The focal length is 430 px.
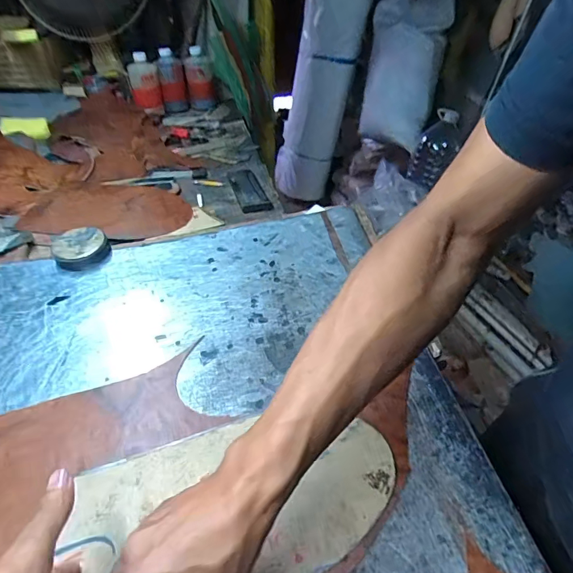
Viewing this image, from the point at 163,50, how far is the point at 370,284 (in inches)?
41.11

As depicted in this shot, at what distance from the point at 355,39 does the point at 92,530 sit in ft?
7.672

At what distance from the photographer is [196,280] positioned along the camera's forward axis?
59.8 cm

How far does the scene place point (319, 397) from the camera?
0.288m

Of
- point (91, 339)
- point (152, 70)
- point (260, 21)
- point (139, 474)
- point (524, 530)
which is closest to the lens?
point (524, 530)

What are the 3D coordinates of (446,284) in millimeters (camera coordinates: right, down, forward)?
(117, -1, 313)

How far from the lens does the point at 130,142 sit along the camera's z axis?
954 millimetres

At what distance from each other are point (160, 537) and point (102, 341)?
0.994 feet

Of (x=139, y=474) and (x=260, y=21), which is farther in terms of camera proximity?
(x=260, y=21)

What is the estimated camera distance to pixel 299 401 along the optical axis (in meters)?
0.290

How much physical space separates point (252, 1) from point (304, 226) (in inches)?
36.10

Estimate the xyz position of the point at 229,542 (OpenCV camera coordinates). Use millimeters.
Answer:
(-34, 154, 258)

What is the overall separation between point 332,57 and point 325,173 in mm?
559

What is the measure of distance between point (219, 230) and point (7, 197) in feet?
1.472

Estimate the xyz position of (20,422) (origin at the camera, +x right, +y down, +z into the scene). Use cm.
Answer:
(-27.2, 13.9, 43.8)

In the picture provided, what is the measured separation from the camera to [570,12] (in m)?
0.225

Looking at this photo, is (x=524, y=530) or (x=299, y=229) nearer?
(x=524, y=530)

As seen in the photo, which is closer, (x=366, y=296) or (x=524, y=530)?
(x=366, y=296)

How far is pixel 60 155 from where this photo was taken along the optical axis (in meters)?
0.972

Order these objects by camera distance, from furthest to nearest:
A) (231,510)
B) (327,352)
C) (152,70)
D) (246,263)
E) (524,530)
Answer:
(152,70) → (246,263) → (524,530) → (327,352) → (231,510)

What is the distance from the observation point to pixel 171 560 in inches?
9.98

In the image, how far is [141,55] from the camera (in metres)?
1.061

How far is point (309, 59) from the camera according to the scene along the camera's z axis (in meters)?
2.036
